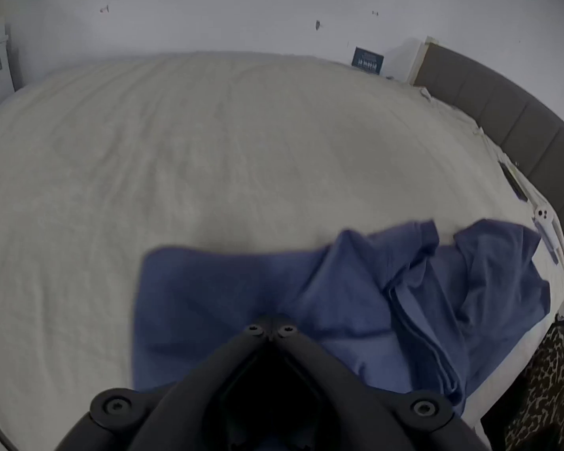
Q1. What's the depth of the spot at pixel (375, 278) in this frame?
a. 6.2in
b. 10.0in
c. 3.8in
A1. a. 6.2in

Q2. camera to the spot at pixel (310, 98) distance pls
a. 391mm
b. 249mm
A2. a. 391mm

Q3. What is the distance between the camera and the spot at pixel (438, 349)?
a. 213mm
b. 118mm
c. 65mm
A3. b. 118mm

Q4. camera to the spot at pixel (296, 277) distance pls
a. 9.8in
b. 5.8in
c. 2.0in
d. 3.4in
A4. b. 5.8in

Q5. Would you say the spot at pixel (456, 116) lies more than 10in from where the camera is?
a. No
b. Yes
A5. b. Yes

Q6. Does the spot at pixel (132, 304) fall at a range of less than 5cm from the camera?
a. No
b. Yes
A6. a. No

